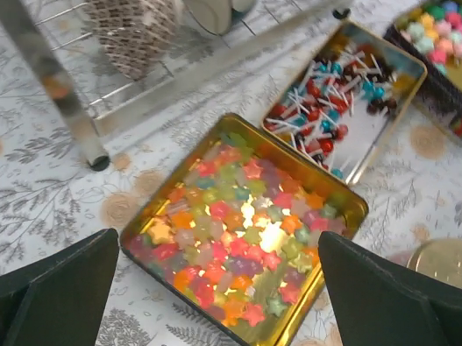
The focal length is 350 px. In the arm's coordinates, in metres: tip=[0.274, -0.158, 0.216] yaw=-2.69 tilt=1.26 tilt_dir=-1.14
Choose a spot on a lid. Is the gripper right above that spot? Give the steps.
Lid: pixel (451, 261)
Going straight down, the gripper lands at: (202, 291)
Gap right in the image ≈ 0.213 m
Gap up in the image ≈ 0.021 m
Image right, in the arm's axes = (cos(yaw), sin(yaw)) = (cos(-2.69), sin(-2.69)) = (-0.900, -0.436)
Image up, in the arm's axes = (-sin(yaw), cos(yaw)) = (0.436, -0.900)
Move = gap right × image right + gap up × image up = 0.213 × (-0.900, -0.436) + 0.021 × (0.436, -0.900) = (-0.183, -0.112) m
New position = tip + move = (0.274, -0.158) + (-0.183, -0.112) = (0.091, -0.270) m
Length of the move = √((-0.183)² + (-0.112)²) = 0.215 m
Lined up (within 0.02 m)? 0.215 ≥ 0.02, so no
